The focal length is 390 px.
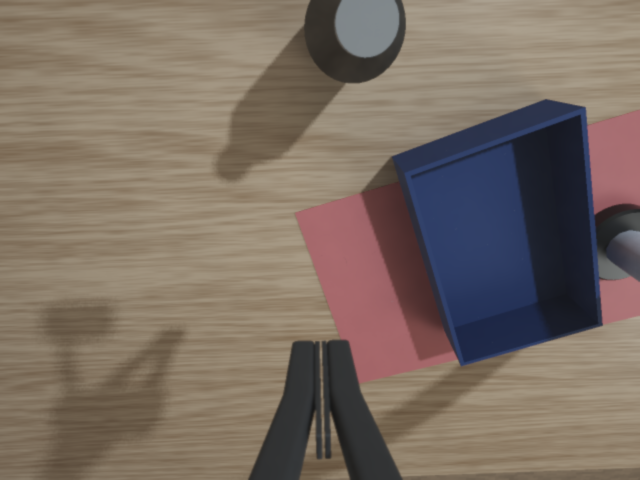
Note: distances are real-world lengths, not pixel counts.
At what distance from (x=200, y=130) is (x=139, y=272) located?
0.190 m

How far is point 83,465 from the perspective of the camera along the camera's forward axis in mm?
613

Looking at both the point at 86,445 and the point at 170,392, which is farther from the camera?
the point at 86,445

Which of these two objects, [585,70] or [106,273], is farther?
[106,273]

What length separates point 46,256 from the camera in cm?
45.3

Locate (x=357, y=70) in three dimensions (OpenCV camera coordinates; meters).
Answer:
(0.022, -0.100, 0.231)

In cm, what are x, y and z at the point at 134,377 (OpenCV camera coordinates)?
(-25.4, 18.9, 53.6)

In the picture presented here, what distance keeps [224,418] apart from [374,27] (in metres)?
0.556

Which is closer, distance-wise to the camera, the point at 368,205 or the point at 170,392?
the point at 368,205

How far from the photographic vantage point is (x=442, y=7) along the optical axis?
1.153 feet

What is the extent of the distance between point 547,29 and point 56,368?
0.694 meters

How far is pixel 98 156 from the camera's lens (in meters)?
0.404

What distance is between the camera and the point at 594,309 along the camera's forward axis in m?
0.426

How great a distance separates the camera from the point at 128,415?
56.7cm

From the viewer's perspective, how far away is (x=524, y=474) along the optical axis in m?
1.887

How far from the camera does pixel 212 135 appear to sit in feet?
1.302

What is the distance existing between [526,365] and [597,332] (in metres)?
0.099
